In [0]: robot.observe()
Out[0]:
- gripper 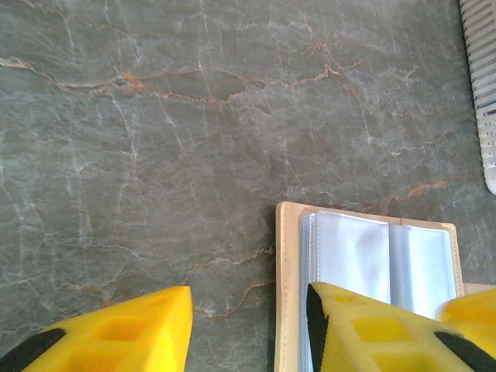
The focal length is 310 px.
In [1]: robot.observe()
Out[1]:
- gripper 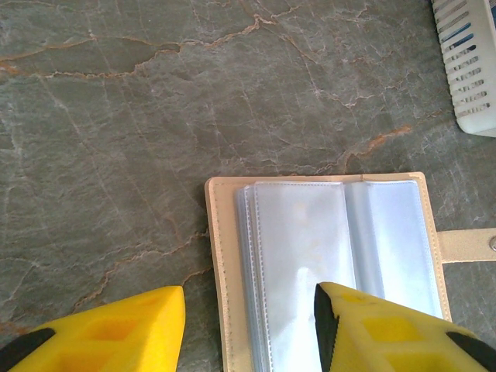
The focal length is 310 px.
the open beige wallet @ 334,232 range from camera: 153 millimeters
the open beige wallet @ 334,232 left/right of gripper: right
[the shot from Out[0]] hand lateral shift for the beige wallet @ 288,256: right 19 millimeters
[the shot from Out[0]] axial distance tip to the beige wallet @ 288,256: 44 millimeters
